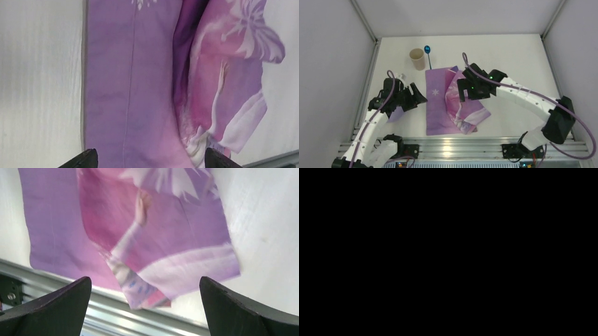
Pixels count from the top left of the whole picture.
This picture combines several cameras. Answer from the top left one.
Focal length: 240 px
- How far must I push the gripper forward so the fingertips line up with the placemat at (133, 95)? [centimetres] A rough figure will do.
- Roughly 11 cm
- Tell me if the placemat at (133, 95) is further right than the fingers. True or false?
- False
